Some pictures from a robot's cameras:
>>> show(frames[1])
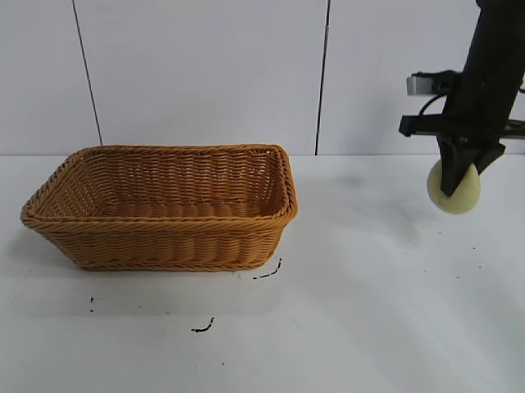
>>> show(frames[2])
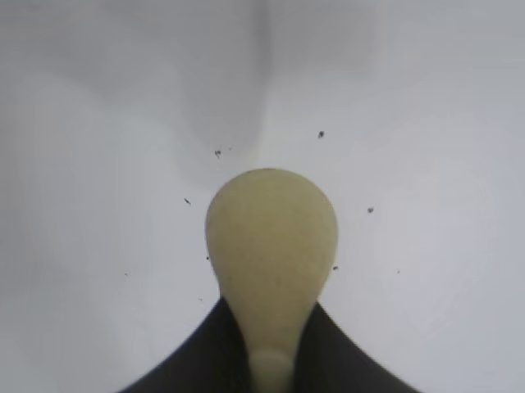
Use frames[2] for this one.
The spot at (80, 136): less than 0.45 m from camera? yep
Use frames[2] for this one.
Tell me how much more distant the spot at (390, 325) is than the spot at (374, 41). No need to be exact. 0.05 m
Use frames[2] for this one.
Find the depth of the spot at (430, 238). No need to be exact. 0.20 m
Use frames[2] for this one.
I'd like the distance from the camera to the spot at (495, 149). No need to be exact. 0.18 m
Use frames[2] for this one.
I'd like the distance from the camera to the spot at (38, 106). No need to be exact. 0.18 m
